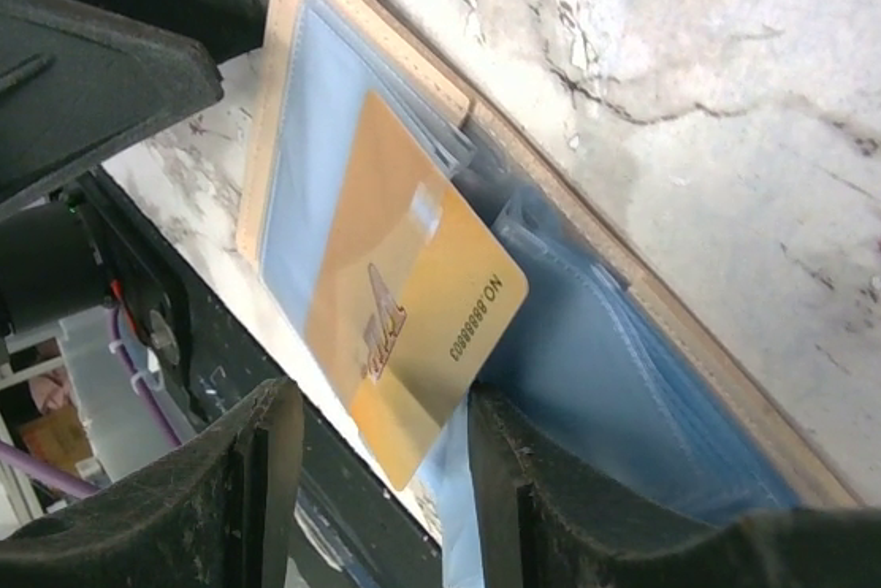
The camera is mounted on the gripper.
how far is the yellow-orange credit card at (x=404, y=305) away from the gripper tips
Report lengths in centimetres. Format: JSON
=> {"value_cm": 2.0}
